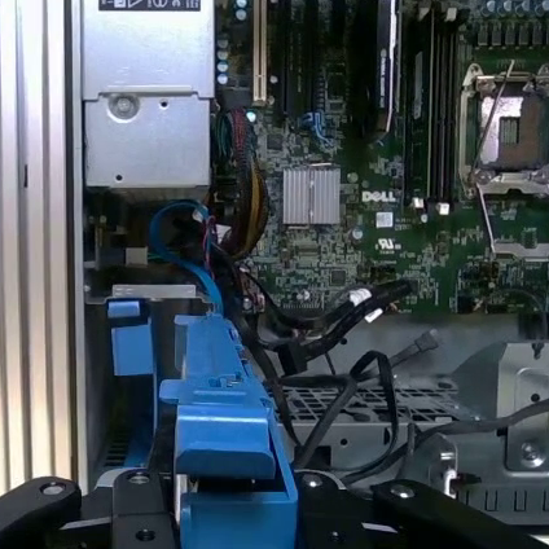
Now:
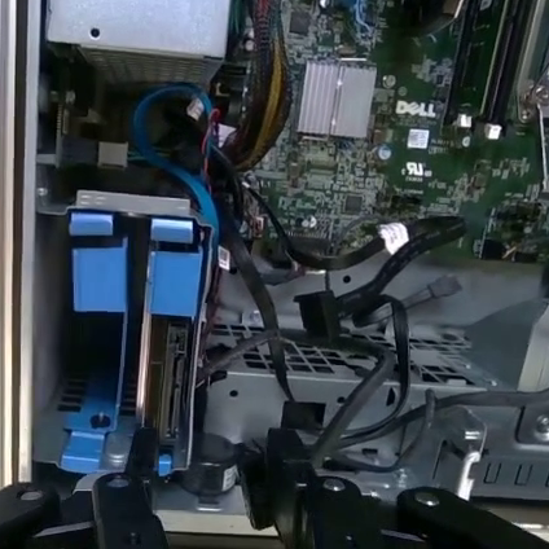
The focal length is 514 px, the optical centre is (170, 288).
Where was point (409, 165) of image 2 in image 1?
[381, 241]
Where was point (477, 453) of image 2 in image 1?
[453, 471]
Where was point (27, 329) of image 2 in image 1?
[81, 391]
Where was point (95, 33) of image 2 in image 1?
[119, 177]
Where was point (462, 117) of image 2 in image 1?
[416, 199]
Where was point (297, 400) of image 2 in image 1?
[303, 444]
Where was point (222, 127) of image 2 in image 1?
[219, 227]
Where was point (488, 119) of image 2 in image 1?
[439, 199]
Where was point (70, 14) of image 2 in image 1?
[102, 167]
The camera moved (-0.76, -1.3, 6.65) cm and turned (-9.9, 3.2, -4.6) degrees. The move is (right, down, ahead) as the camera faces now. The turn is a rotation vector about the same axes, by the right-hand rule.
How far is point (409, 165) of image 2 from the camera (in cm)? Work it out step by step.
Match in image 1: (381, 241)
Lens distortion: small
With the camera's turn undone = (381, 241) rotated by (9.9, -3.2, 4.6) degrees = (360, 168)
Shift in x = 360 − 409 = -49 px
Pixels from centre = 360 − 170 = 190 px
Depth = (focal length × move right − pixels from centre × move ahead) / shift = (514 × (-0.76) − 190 × 6.65) / (-49) = (-390.64 − 1263.5) / (-49) = -1654.14 / (-49) = 33.8 cm
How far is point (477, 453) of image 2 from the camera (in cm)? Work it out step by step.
Match in image 1: (453, 471)
Lens distortion: small
With the camera's turn undone = (453, 471) rotated by (9.9, -3.2, 4.6) degrees = (394, 391)
Shift in x = 394 − 477 = -83 px
Pixels from centre = 394 − 170 = 224 px
Depth = (focal length × move right − pixels from centre × move ahead) / shift = (514 × (-0.76) − 224 × 6.65) / (-83) = (-390.64 − 1489.6) / (-83) = -1880.24 / (-83) = 22.7 cm
